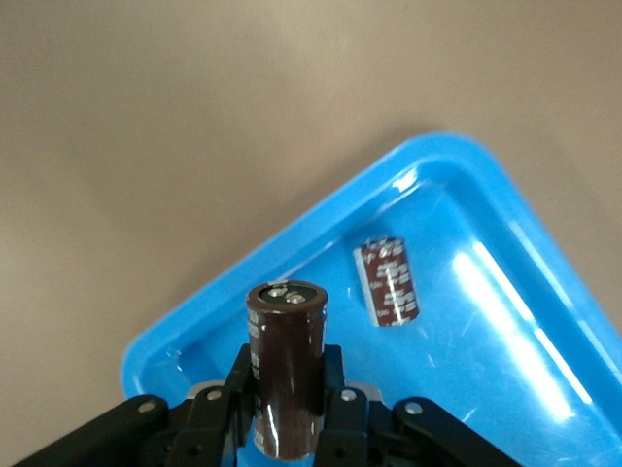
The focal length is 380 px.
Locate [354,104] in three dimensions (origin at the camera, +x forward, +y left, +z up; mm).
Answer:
(228, -24, 81)

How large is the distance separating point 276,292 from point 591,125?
204mm

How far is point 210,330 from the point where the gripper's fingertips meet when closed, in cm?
10.8

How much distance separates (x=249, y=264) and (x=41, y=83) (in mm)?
196

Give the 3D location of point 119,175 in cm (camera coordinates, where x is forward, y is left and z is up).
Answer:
(25.5, 13.3, 4.2)

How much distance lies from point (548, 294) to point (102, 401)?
0.310 metres

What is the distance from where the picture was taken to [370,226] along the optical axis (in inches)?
9.15

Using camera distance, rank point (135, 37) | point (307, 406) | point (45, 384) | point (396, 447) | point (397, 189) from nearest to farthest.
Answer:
point (396, 447), point (307, 406), point (397, 189), point (135, 37), point (45, 384)

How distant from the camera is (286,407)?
130 mm

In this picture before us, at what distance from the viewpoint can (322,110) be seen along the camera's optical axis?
0.231 meters

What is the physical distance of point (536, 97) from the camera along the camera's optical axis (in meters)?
0.214

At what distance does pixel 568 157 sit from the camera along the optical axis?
215 millimetres

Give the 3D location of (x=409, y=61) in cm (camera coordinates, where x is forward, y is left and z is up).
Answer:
(22.1, -5.6, 10.3)

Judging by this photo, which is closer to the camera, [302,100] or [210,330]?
[302,100]

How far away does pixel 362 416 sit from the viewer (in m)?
0.106

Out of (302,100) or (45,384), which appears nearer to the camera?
(302,100)

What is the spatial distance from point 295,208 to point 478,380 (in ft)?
0.519

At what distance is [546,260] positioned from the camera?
19.3 centimetres

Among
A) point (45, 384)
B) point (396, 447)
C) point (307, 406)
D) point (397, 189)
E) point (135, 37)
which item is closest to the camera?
point (396, 447)

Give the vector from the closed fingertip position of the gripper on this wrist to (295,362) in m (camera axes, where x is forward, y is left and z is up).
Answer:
(-0.038, -0.004, 0.020)

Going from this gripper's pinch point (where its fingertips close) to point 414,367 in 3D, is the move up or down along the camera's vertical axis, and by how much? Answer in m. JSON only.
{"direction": "down", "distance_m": 0.021}

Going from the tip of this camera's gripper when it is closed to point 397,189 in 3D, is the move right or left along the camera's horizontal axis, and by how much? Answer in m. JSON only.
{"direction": "right", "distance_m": 0.057}

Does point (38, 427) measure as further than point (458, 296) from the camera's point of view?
Yes

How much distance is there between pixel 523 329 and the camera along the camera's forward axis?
8.96 inches

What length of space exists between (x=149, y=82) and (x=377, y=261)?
7.34 inches

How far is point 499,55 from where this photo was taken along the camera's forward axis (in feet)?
0.700

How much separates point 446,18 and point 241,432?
0.234 meters
